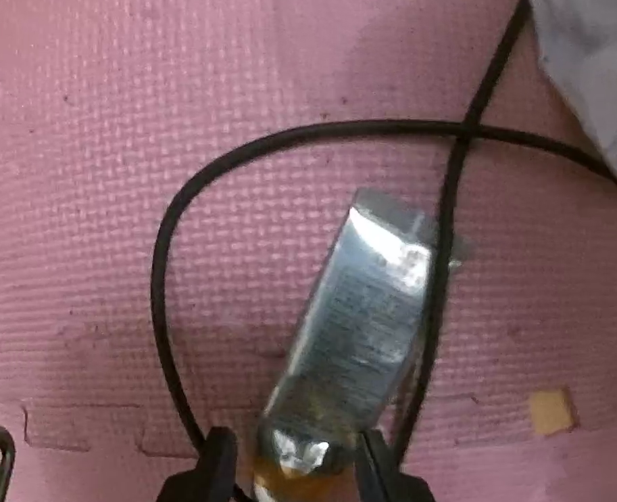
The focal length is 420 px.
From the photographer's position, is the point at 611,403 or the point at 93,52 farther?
the point at 611,403

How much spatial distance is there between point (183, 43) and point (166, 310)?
77mm

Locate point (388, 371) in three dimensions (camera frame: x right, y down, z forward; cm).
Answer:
(2.5, 3.6, 12.1)

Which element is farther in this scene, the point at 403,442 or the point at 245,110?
the point at 403,442

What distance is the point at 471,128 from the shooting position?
11.2 centimetres

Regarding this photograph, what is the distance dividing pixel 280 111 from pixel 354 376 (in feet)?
0.261

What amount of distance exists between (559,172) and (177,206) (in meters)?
0.118

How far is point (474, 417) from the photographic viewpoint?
0.416 ft

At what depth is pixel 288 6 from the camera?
0.104 meters

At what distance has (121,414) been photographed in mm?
119

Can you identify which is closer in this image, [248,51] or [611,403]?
[248,51]

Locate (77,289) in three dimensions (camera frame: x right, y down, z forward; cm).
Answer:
(-7.1, 0.9, 11.3)

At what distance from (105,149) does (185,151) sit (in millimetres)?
25

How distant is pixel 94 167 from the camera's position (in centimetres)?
10.9

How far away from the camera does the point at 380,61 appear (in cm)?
10.9

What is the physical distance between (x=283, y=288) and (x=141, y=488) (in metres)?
0.091

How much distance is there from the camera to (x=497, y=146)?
4.53 inches

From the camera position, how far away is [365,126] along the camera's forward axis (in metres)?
0.111

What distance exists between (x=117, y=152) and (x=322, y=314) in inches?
2.98

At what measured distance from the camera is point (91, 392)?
0.118 m

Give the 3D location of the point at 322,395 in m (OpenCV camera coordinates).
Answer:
(0.004, 0.043, 0.120)
